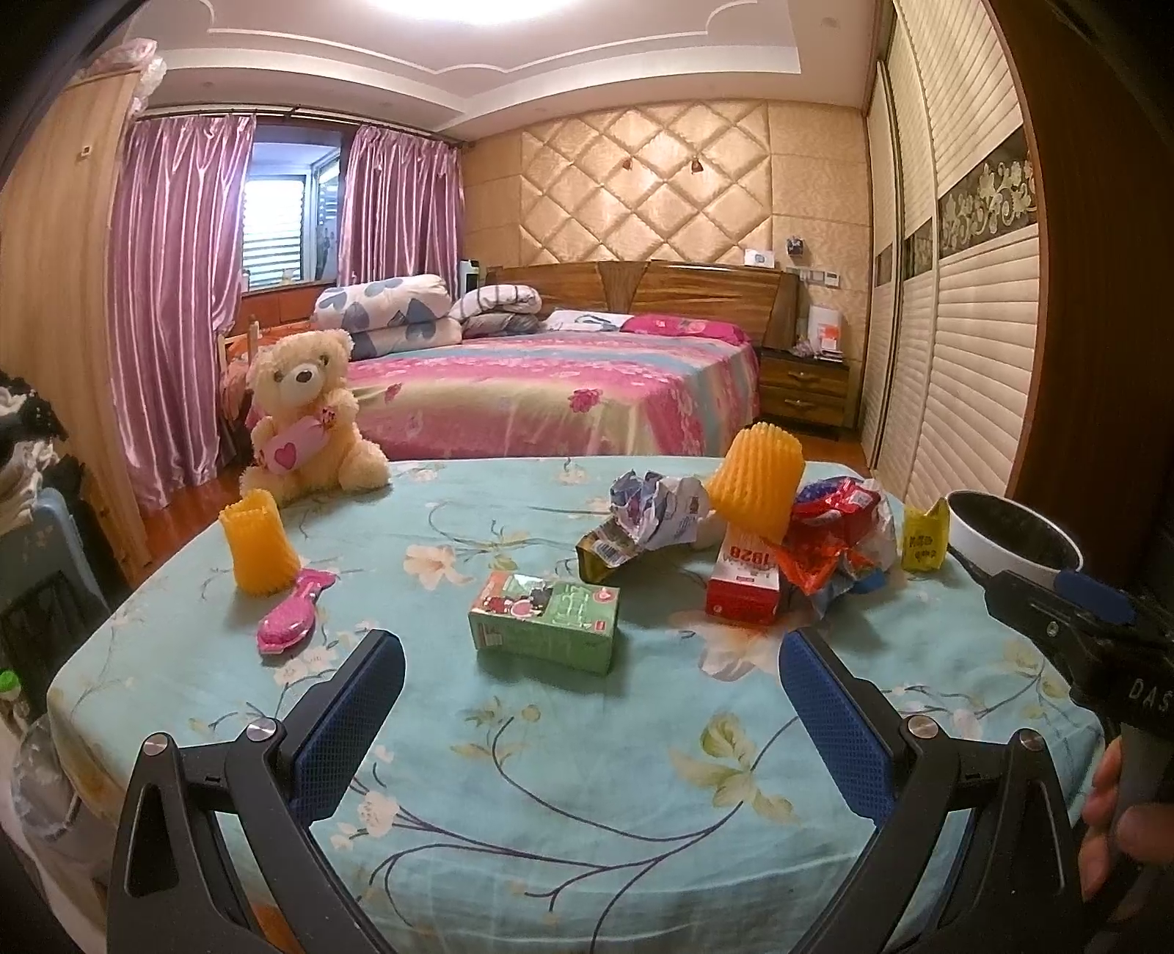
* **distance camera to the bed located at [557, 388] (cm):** 86.1
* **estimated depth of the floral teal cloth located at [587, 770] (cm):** 22.7
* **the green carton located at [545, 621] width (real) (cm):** 5.8
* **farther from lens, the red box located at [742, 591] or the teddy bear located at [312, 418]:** teddy bear
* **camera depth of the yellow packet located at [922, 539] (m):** 0.382
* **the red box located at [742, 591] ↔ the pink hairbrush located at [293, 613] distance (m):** 0.371
